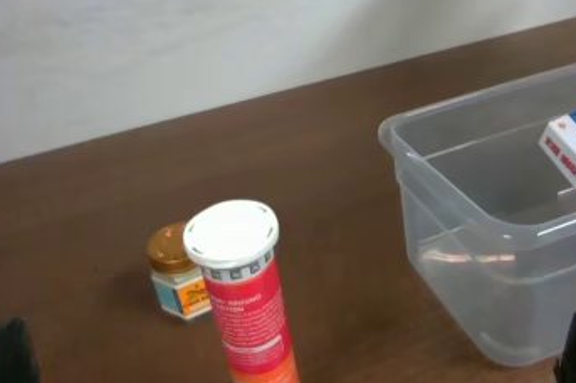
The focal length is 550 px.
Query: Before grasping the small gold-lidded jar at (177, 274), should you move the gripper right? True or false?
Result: False
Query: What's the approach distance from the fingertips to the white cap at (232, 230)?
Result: 8.3cm
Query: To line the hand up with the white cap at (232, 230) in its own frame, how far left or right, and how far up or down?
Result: Left 2.3cm, then down 3.3cm
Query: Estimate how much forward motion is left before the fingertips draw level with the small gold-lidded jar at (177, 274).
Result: 19.4cm
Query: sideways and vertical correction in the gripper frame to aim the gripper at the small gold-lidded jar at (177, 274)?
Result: Left 7.7cm, then down 14.2cm
